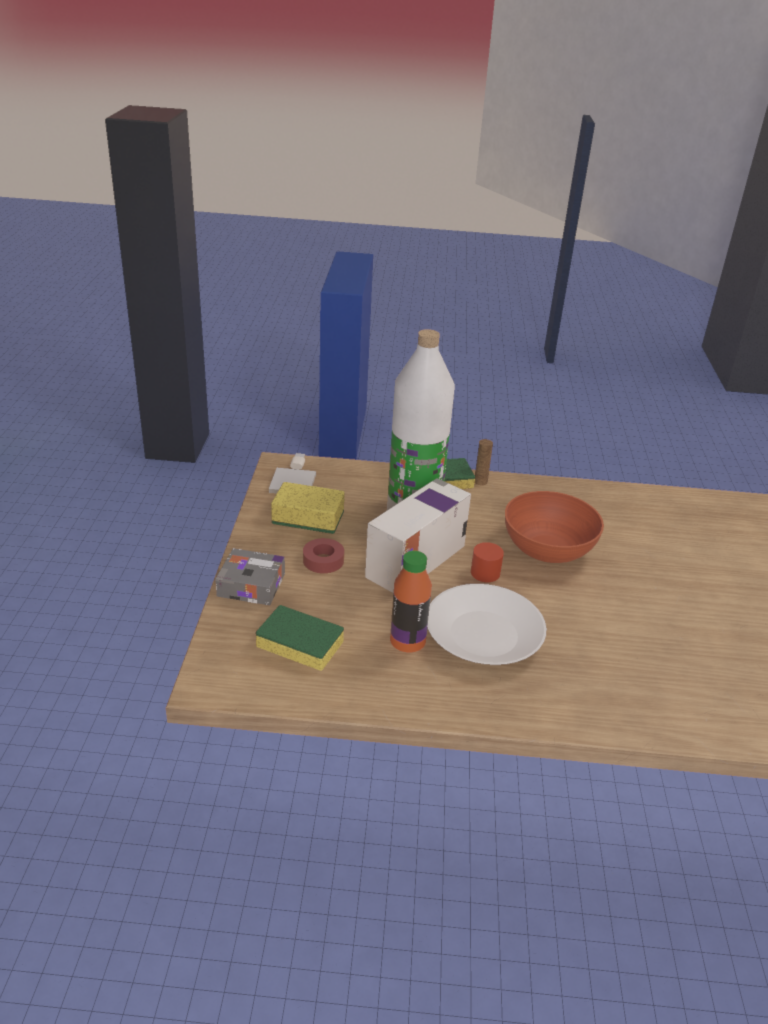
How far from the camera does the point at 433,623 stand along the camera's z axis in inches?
46.48

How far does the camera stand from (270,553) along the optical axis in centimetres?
132.0

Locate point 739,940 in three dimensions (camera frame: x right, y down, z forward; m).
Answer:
(0.703, 0.848, 1.743)

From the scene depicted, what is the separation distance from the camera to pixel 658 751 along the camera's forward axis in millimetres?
1043

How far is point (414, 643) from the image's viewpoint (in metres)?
1.152

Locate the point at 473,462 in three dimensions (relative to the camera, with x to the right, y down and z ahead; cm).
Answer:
(32.6, -18.0, 321.0)

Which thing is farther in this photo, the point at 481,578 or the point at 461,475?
the point at 461,475

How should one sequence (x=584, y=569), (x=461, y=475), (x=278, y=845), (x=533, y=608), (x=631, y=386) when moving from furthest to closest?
1. (x=631, y=386)
2. (x=278, y=845)
3. (x=461, y=475)
4. (x=584, y=569)
5. (x=533, y=608)

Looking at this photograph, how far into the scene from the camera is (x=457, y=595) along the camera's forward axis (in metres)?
1.233

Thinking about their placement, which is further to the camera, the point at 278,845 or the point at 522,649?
the point at 278,845

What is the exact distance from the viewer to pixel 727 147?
464.4 centimetres

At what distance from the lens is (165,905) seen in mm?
1742

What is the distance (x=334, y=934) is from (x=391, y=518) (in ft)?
3.095

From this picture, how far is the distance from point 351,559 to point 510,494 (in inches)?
12.95

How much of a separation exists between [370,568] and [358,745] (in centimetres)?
95.9

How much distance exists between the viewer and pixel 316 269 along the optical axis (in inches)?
189.79

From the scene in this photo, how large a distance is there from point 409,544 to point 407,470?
15.9 centimetres
